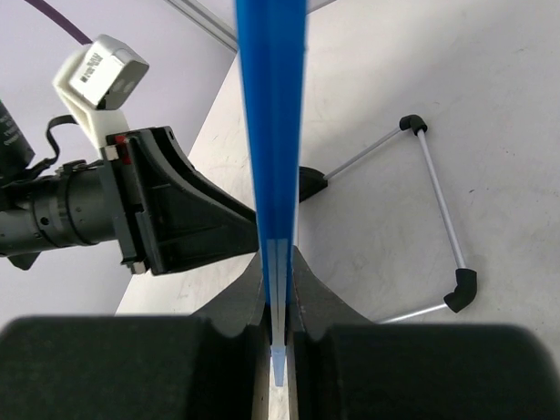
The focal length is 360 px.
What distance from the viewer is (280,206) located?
66mm

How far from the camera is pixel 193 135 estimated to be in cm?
77.5

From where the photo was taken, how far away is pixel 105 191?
0.232 meters

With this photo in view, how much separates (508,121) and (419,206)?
7.8 centimetres

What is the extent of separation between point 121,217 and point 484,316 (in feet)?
0.751

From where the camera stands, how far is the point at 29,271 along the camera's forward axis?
0.657m

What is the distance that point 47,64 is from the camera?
0.621m

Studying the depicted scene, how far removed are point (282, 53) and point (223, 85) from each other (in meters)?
0.744

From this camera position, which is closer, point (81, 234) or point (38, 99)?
point (81, 234)

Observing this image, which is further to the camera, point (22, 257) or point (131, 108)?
point (131, 108)

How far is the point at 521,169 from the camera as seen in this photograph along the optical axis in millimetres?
210

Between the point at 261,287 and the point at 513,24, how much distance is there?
0.283m

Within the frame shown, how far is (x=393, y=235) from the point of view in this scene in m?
0.263

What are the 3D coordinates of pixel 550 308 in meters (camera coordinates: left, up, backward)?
(-0.135, -0.049, -0.174)

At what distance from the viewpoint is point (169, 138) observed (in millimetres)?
269

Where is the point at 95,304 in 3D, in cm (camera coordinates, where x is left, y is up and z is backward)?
(38.0, -19.5, -72.5)

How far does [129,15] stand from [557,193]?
74.6 cm

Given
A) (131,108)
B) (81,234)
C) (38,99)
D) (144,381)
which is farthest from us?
(131,108)

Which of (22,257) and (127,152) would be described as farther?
(22,257)

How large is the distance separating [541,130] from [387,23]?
228 mm

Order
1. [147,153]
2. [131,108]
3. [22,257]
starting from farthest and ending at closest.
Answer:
[131,108] > [22,257] > [147,153]

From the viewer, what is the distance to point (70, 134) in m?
0.655

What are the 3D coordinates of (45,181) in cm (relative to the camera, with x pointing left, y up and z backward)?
(16.7, 2.0, -25.1)
